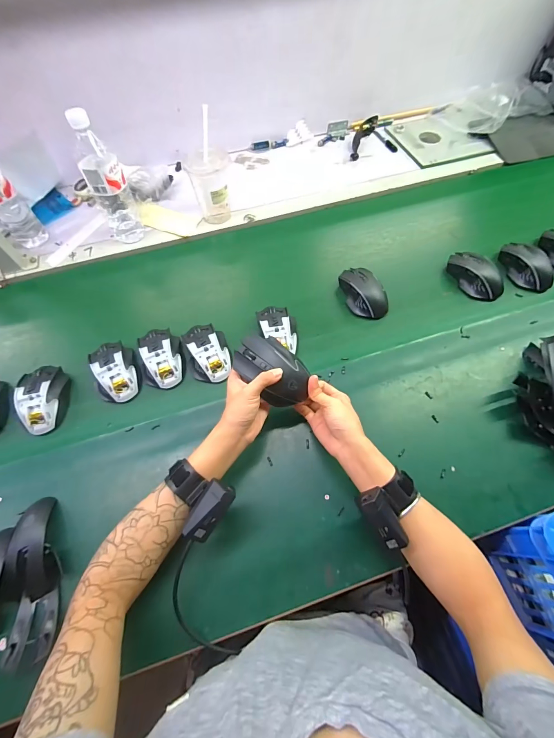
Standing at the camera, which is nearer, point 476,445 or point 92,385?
point 476,445

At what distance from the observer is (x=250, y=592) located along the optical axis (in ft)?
1.301

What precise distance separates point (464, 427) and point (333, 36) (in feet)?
2.862

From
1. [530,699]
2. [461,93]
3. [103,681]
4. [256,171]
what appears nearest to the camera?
[530,699]

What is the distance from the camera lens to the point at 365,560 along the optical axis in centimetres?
40.7

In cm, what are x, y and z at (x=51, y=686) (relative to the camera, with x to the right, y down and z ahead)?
(-18.2, 25.6, 25.2)

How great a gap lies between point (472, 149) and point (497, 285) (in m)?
0.472

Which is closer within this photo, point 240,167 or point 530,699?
point 530,699

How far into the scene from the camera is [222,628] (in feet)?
1.259

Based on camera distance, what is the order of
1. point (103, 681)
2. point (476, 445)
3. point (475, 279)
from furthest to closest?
1. point (475, 279)
2. point (476, 445)
3. point (103, 681)

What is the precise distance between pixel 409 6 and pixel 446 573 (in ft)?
3.599

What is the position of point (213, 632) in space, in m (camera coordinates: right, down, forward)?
(-0.076, 0.319, 0.381)

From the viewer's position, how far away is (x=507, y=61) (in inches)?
34.26

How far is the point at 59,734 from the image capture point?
219 mm

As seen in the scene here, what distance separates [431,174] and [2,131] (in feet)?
3.045

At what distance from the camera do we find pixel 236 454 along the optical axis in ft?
1.351

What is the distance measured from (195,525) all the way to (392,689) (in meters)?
0.225

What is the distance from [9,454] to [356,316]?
63.0 centimetres

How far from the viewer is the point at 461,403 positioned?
0.507 metres

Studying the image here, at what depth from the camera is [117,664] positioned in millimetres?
294

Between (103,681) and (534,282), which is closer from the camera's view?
(103,681)

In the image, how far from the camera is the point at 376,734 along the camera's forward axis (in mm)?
212

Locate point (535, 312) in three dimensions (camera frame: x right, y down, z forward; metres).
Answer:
(0.469, -0.103, 0.584)
